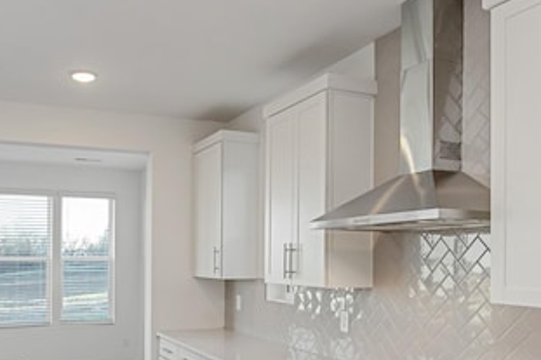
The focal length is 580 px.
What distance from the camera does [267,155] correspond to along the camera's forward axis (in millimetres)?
3673

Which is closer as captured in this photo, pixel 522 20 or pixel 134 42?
pixel 522 20

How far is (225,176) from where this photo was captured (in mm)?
4295

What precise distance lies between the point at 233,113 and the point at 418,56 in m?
2.27

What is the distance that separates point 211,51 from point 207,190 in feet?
4.60

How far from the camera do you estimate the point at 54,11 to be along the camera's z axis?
2781 millimetres

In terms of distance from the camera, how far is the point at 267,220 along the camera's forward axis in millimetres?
3630

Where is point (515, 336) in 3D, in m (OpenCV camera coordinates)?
(0.95, 0.62, 2.27)

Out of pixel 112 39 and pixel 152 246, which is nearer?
pixel 112 39

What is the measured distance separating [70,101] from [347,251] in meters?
2.43

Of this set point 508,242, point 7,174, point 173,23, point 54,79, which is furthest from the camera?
point 7,174

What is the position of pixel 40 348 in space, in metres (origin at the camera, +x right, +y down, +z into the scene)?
(-2.86, 2.09, 6.79)

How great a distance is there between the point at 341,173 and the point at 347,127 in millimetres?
238

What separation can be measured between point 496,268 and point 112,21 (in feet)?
6.89

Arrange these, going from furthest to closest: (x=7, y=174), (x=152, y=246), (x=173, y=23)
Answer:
(x=7, y=174), (x=152, y=246), (x=173, y=23)

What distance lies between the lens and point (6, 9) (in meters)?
2.74

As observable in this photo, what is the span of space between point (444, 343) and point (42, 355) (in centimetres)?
572

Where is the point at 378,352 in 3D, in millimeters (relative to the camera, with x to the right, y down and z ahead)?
(567, 915, 3020)

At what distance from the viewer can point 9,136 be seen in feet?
13.7

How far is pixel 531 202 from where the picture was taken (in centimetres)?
193

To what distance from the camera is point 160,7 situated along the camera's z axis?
9.12 feet

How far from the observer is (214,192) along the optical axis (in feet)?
14.3

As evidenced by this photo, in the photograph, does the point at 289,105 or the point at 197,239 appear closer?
the point at 289,105
